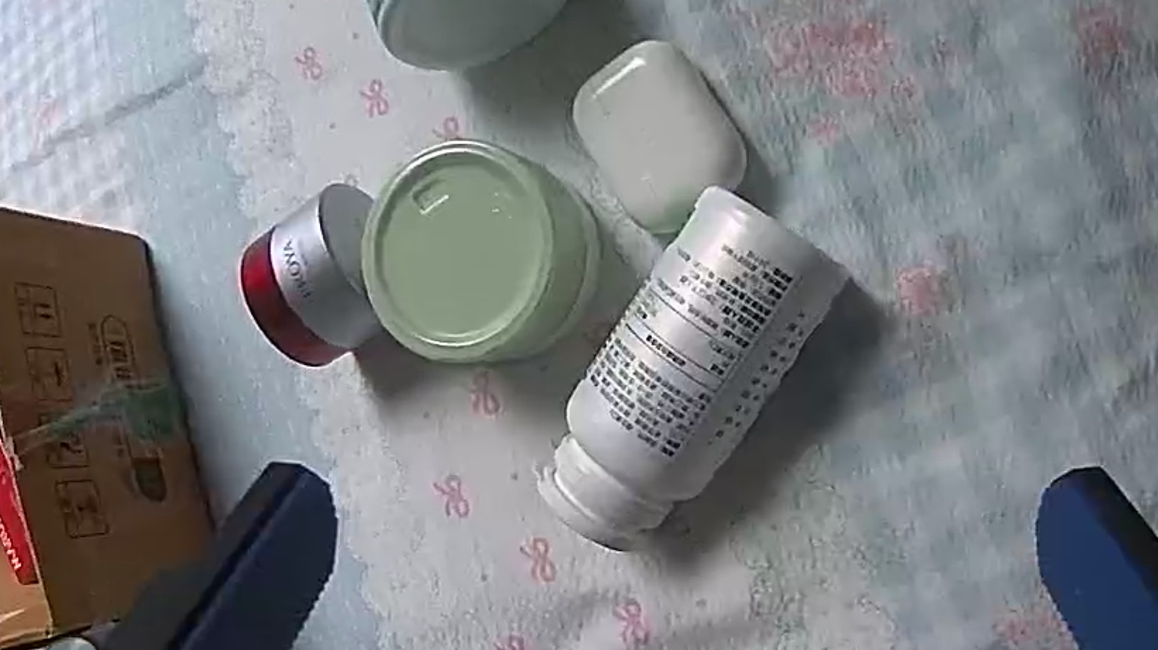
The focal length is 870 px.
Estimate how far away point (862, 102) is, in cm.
26.7
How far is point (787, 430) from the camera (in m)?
0.258
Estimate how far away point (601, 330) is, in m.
0.285
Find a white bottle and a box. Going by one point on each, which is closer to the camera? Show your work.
White bottle: pixel (701, 364), depth ≈ 23.0 cm
Box: pixel (74, 385), depth ≈ 26.9 cm
Depths: 23.0 < 26.9
Answer: white bottle
